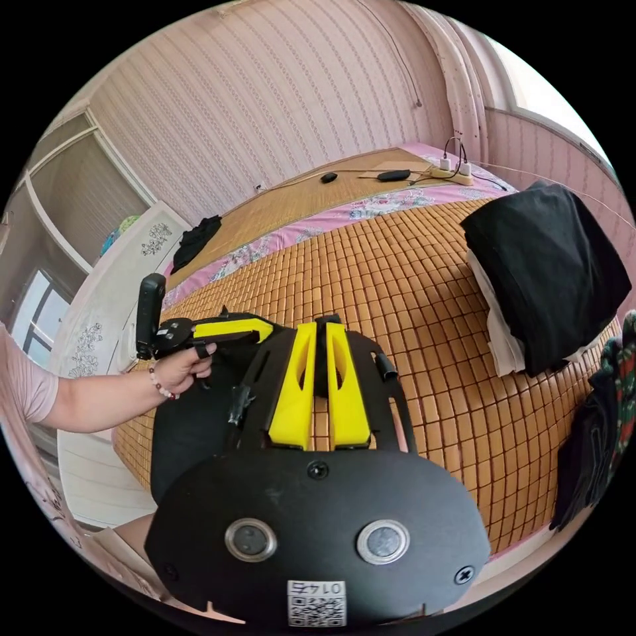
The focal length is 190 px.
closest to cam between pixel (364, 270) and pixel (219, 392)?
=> pixel (219, 392)
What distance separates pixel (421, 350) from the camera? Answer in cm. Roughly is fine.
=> approx. 26 centimeters
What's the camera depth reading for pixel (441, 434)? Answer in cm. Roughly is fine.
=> approx. 19 centimeters
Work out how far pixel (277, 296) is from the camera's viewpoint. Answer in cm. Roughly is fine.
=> approx. 46 centimeters
